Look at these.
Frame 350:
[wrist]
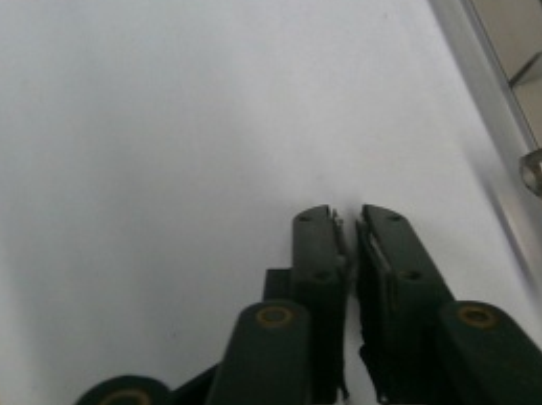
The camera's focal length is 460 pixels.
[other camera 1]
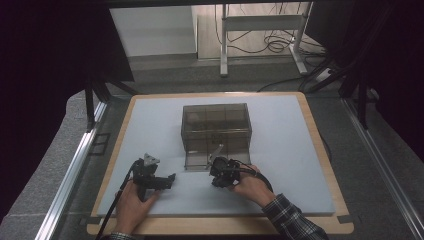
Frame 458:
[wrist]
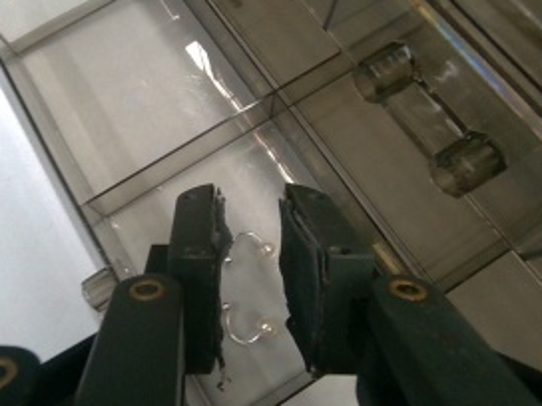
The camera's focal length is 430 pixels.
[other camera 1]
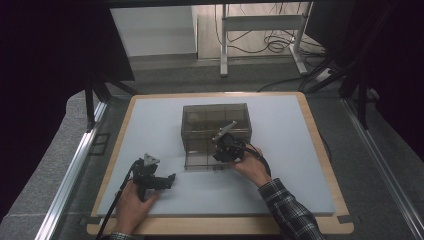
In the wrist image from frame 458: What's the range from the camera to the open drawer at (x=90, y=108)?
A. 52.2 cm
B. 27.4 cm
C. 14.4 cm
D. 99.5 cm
C
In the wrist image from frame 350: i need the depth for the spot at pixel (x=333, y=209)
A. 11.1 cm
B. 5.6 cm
A
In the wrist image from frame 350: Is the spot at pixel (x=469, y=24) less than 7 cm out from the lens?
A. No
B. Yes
A
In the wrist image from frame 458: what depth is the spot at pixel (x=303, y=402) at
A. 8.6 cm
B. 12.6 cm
B
